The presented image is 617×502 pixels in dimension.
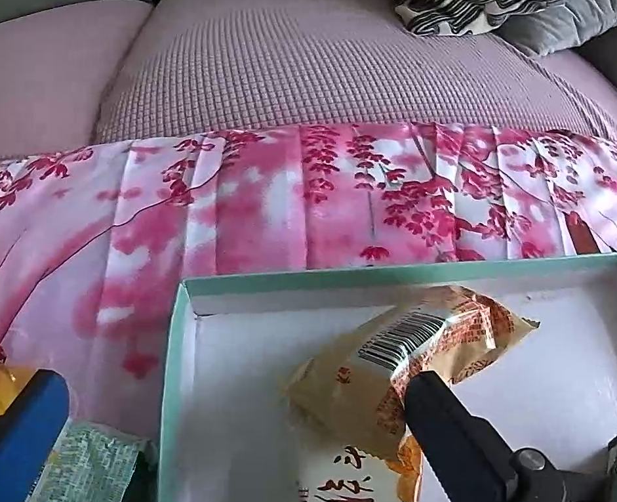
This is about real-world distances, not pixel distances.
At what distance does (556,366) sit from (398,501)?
0.125 m

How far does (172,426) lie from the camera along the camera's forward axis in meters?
0.139

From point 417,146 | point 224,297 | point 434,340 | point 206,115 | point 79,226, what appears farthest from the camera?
point 206,115

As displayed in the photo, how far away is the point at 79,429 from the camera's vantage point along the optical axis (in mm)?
133

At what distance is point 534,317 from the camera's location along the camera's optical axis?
0.680 ft

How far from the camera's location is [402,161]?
28.3cm

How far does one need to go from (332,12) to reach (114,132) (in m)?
0.310

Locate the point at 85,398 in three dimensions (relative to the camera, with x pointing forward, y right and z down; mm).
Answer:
(161, -104, 71)

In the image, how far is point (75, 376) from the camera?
16.7 cm

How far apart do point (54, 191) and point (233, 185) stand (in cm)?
13.1

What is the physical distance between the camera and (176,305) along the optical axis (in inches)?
6.54

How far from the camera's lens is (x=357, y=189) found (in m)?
0.258

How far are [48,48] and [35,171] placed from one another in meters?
0.350

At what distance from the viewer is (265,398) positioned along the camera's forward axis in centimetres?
17.1

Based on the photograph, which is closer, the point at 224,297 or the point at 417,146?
the point at 224,297

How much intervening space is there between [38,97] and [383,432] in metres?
0.479

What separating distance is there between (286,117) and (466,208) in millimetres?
161

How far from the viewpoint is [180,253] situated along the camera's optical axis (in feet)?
0.713

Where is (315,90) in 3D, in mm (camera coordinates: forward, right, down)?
(342, 10, -143)

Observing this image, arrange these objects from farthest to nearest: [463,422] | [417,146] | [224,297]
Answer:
[417,146] → [224,297] → [463,422]

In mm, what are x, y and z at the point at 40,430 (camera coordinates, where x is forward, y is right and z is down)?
(75, -64, 45)

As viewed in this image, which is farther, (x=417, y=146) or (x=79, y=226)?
(x=417, y=146)

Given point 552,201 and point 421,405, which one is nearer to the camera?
point 421,405
